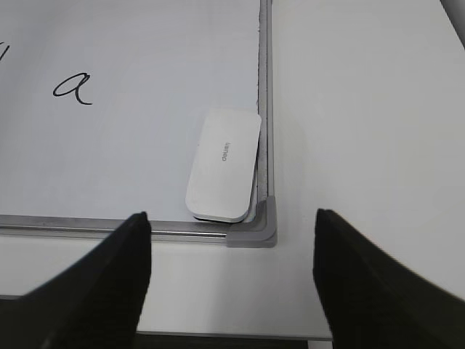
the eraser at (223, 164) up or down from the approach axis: down
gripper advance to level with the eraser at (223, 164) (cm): 23.0
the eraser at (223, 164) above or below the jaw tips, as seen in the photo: above
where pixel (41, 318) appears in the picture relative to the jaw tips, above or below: below
